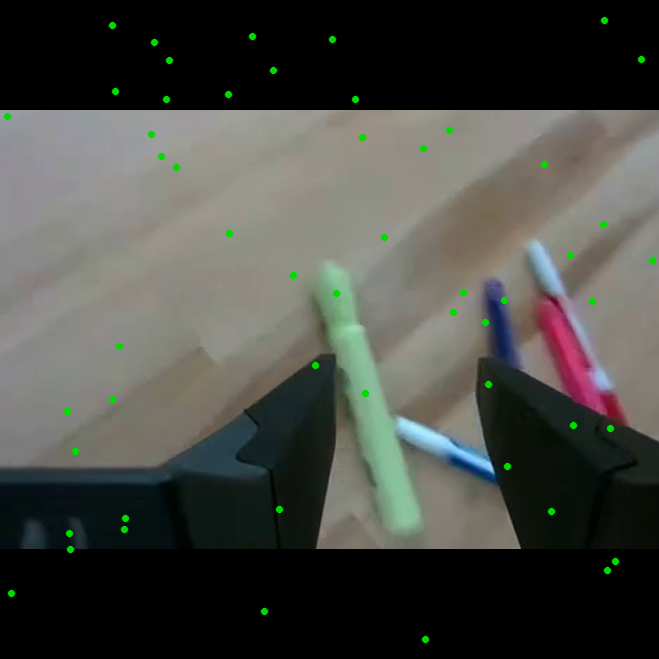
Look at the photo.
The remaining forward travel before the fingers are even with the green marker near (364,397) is 3.0 inches.
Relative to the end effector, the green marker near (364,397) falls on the left.
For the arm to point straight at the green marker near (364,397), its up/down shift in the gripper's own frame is 2.0 inches down.
